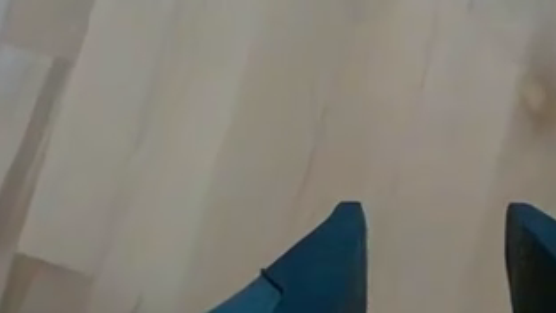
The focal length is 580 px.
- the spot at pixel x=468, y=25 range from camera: 0.290 meters.
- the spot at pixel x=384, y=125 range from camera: 0.296 meters.
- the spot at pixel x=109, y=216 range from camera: 0.327 meters.
